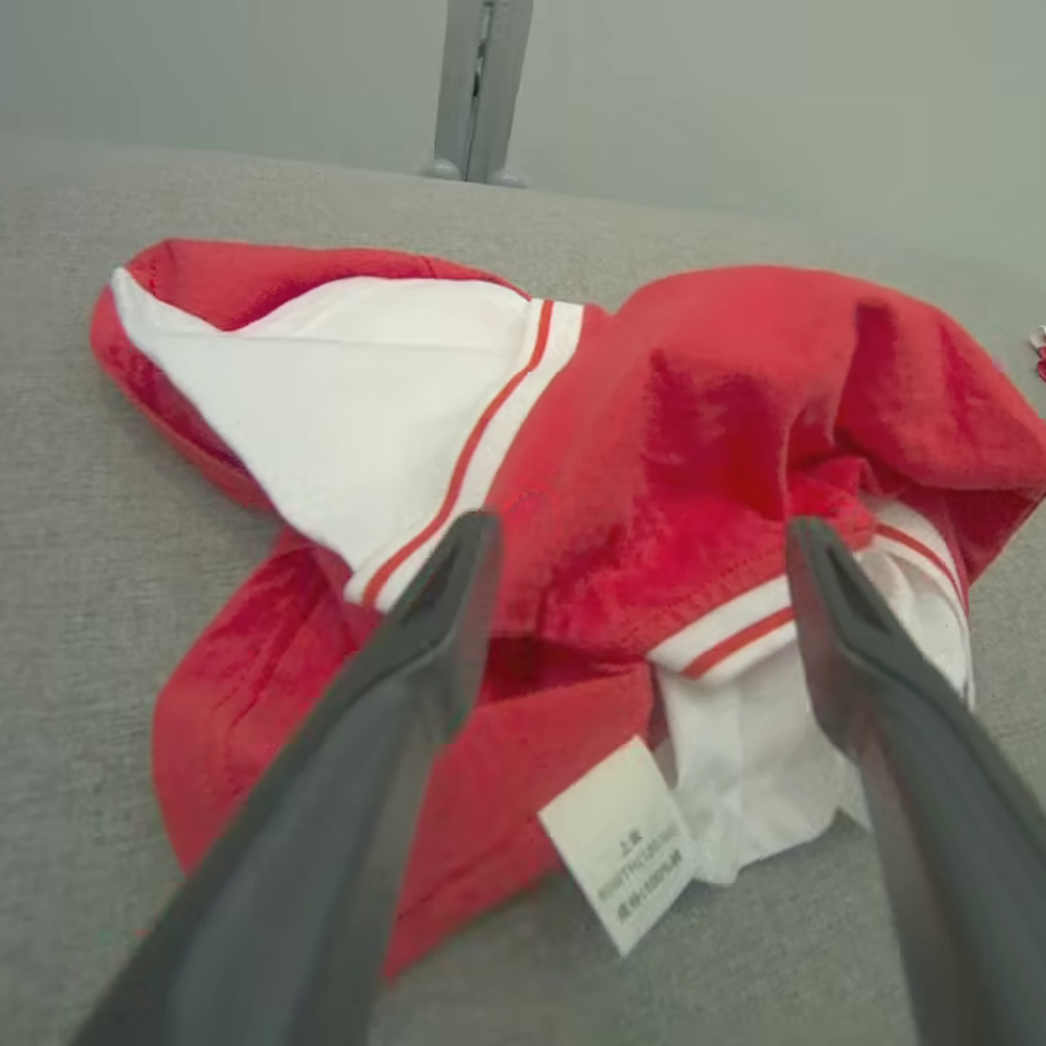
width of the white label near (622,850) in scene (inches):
1
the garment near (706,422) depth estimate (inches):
6
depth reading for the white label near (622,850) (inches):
5
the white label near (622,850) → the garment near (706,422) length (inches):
4
